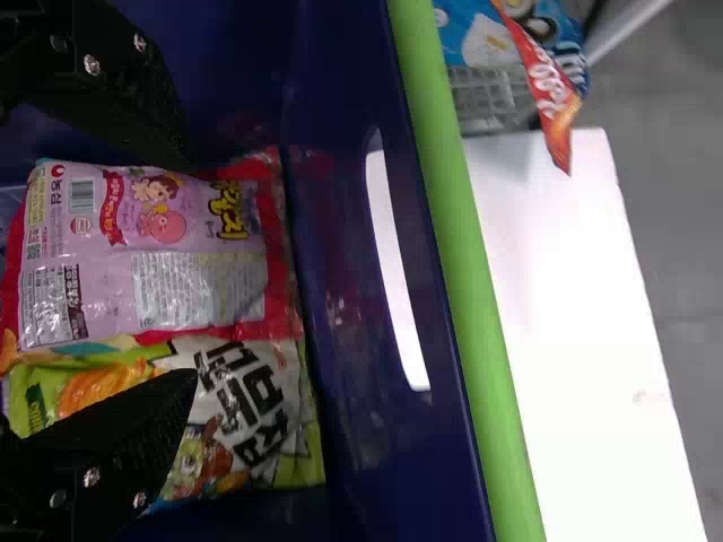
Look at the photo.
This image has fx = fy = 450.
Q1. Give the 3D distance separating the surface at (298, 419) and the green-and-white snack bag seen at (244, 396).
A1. 5 cm

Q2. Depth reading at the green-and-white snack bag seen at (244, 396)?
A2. 37 cm

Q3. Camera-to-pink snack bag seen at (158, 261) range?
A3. 35 cm

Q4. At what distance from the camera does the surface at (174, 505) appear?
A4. 36 cm

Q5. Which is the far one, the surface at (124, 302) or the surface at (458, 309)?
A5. the surface at (124, 302)

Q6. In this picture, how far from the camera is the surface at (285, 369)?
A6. 39 cm

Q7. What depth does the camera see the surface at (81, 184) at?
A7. 35 cm

